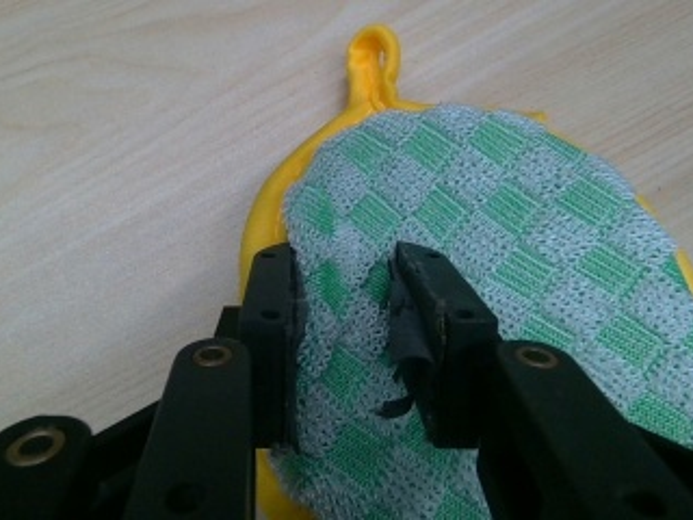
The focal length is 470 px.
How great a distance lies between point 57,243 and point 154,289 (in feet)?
0.104

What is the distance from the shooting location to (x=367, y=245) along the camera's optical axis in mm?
106

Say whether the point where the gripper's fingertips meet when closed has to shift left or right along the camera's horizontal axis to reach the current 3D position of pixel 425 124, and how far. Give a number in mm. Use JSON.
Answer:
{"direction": "right", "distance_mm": 20}

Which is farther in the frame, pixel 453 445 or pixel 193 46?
pixel 193 46

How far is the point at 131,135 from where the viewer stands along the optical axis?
0.451ft

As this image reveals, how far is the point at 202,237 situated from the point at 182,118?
3.9 centimetres

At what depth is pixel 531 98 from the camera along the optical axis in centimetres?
15.7

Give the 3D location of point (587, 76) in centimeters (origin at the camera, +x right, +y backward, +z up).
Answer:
(7.9, -16.1, 6.0)

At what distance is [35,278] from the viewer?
0.405 ft

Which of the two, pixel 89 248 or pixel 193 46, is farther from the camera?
pixel 193 46

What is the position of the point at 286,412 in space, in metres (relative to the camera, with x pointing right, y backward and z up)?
(-0.010, -0.076, -0.025)

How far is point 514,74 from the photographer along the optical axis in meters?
0.158

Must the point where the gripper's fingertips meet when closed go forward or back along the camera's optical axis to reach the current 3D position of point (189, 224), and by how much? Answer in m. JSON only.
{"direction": "forward", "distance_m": 0.018}

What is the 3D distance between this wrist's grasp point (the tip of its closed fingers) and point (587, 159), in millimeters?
66

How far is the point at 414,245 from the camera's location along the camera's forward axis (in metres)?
0.103

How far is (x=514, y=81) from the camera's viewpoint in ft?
0.517

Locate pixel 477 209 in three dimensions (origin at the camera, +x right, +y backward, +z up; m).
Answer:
(0.030, -0.111, 0.012)

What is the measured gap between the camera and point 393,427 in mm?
94

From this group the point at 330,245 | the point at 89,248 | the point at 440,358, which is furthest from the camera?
the point at 89,248

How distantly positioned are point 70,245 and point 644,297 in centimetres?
14.3

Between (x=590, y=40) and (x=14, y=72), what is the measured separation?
0.620ft

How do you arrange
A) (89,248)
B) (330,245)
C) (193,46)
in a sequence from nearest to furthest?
1. (330,245)
2. (89,248)
3. (193,46)

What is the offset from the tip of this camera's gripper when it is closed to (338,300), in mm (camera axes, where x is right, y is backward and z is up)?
(-1, 24, 0)

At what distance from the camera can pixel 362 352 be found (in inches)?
3.50

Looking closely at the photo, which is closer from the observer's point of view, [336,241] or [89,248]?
[336,241]

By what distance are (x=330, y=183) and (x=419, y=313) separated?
43mm

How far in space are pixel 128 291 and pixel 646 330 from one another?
0.409 feet
